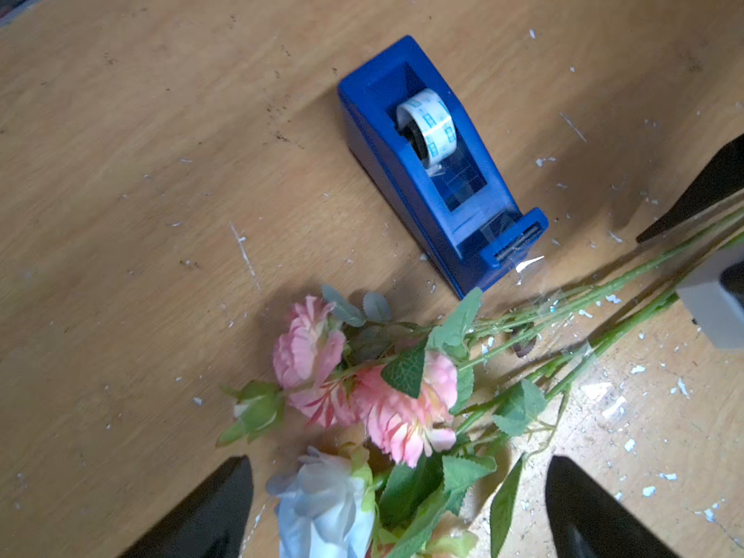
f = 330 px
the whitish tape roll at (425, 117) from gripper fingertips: 17cm
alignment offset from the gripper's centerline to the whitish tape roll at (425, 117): right by 2cm, up by 9cm
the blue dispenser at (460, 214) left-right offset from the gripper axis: right by 4cm
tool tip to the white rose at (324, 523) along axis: 3cm
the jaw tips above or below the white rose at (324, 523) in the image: above
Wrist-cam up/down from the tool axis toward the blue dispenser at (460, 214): up
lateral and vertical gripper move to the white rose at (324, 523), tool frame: left by 3cm, down by 8cm
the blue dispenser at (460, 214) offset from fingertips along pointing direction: 13cm
